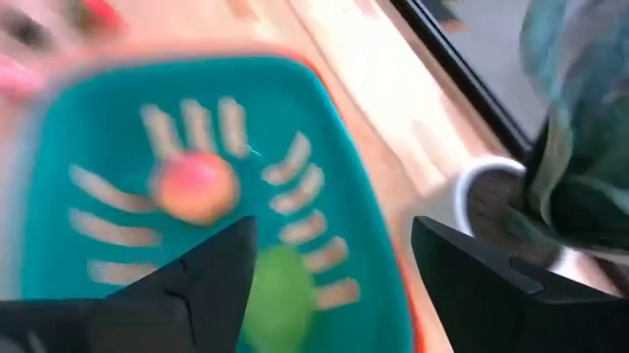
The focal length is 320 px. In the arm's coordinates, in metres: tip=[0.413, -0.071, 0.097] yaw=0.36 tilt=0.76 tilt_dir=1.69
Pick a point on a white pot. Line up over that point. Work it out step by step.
White pot: pixel (482, 200)
Going straight down, the gripper lands at: (278, 269)
Gap right in the image ≈ 0.137 m
Gap up in the image ≈ 0.044 m
Image right, in the arm's axes = (cos(yaw), sin(yaw)) = (cos(0.36), sin(0.36)) = (0.936, 0.352)
Image up, in the arm's axes = (-sin(yaw), cos(yaw)) = (-0.352, 0.936)
Move = gap right × image right + gap up × image up = 0.137 × (0.936, 0.352) + 0.044 × (-0.352, 0.936) = (0.113, 0.089) m
Target = tip + move = (0.413, -0.071) + (0.113, 0.089) = (0.526, 0.018) m
Distance to move = √(0.113² + 0.089²) = 0.144 m
Already lined up (within 0.02 m)? 0.144 ≥ 0.02, so no
